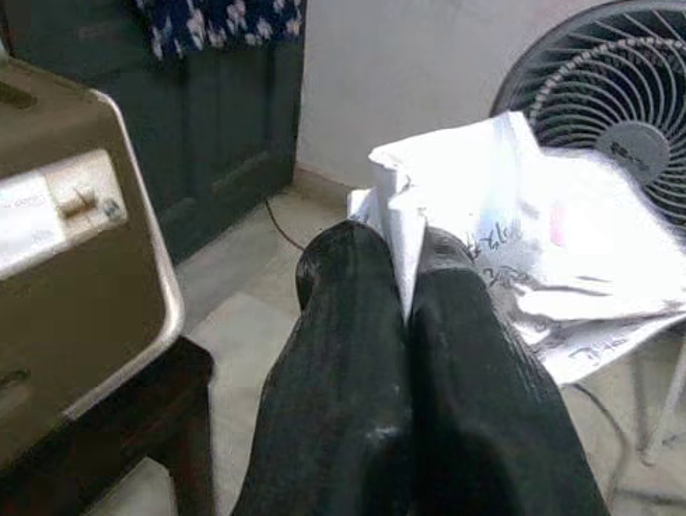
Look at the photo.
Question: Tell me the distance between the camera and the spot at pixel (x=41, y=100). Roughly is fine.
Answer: 38 cm from the camera.

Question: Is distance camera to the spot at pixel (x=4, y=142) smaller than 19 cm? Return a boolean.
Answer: False

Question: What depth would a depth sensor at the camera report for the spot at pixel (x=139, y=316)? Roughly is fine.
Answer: Its depth is about 44 cm.

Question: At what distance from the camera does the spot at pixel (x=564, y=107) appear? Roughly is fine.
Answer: 50 cm or so.

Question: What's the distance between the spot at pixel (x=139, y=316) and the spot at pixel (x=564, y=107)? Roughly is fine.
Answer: I'd say 41 cm.

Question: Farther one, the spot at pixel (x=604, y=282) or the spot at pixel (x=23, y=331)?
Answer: The spot at pixel (x=23, y=331), it's more distant.

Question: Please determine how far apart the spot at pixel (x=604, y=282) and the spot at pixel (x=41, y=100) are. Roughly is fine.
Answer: About 39 cm apart.

